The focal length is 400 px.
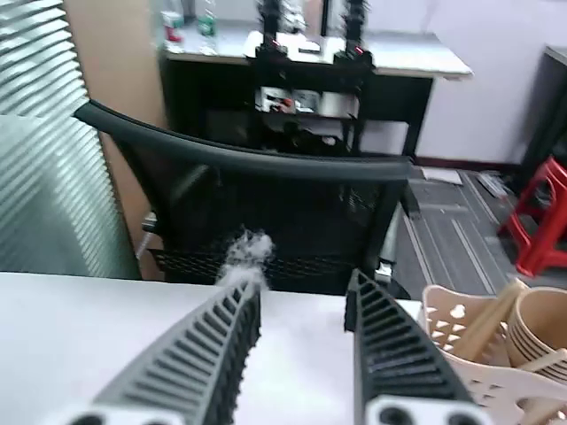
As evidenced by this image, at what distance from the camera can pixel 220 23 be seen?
4.972 ft

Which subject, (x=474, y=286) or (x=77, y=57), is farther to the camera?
(x=474, y=286)

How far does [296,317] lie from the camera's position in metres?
0.51

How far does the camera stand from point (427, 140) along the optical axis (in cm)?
210.8

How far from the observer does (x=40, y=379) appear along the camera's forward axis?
42.3cm

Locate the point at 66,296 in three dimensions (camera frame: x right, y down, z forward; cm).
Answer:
(-26.2, 11.2, 51.1)

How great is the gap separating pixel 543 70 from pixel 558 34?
15.9 centimetres

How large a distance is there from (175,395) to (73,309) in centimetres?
48.3

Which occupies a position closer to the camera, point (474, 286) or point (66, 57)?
point (66, 57)

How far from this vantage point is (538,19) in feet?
5.55

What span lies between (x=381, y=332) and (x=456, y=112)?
215.6 centimetres

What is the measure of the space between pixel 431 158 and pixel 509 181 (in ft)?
1.28

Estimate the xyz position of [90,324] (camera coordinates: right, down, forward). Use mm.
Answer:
(-219, 140, 483)

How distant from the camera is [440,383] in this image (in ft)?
0.26

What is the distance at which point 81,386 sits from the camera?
0.42 meters

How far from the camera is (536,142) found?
1.91 metres

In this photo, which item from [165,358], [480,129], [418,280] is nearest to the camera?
[165,358]
